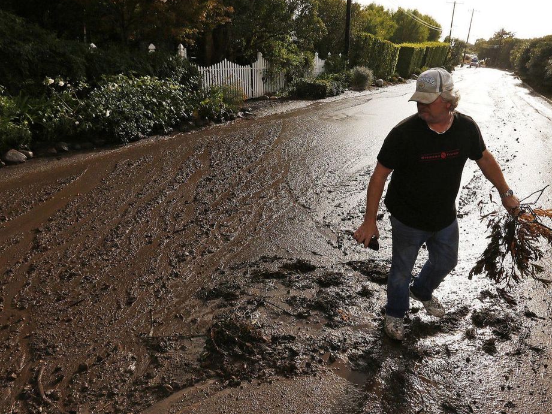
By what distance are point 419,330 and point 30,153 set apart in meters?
6.81

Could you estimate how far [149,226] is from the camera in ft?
16.1

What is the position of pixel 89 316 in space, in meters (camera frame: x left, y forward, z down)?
(1.41, 3.39, 0.84)

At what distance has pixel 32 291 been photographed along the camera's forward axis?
12.2 feet

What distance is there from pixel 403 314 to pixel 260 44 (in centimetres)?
1584

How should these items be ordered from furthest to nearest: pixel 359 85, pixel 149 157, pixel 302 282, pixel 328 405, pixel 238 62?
pixel 359 85 > pixel 238 62 > pixel 149 157 > pixel 302 282 > pixel 328 405

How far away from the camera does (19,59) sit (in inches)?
319

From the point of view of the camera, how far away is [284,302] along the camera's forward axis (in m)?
3.44

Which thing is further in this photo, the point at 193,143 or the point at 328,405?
the point at 193,143

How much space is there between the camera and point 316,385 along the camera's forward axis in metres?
2.64

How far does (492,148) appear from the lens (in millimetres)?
8351

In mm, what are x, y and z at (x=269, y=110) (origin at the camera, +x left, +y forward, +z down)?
(158, 13183, -3061)

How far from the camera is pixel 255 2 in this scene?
51.2 feet

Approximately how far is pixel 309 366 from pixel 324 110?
11.7 m

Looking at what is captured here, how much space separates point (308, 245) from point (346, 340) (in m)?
1.54

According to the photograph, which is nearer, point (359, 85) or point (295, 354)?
point (295, 354)

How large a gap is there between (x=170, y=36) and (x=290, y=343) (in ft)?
35.2

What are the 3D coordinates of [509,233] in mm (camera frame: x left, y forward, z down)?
(-1719, 2824, 199)

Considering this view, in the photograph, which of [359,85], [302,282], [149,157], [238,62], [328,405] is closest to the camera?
[328,405]

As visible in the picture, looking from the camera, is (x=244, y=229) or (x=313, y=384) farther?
(x=244, y=229)

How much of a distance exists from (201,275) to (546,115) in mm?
15654

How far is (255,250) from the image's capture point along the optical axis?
4357mm

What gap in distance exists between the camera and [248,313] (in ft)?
10.9
